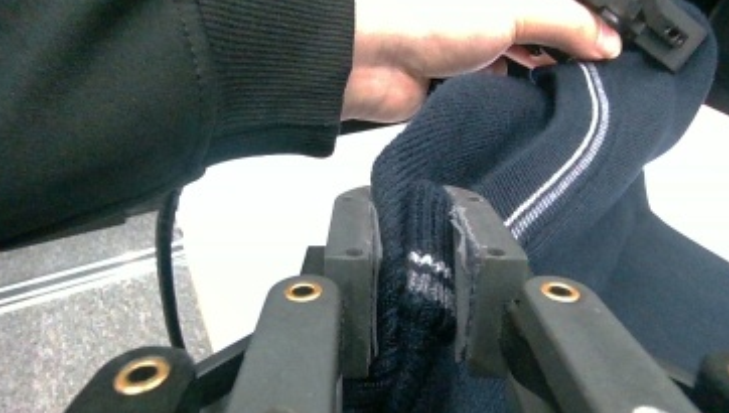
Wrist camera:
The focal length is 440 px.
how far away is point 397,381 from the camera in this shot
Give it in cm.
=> 8.5 cm
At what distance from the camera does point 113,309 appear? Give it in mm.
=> 1029 mm
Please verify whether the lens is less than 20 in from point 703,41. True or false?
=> true
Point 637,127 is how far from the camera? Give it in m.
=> 0.190 m
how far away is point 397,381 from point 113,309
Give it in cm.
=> 113.5 cm
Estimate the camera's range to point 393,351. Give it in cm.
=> 8.6 cm
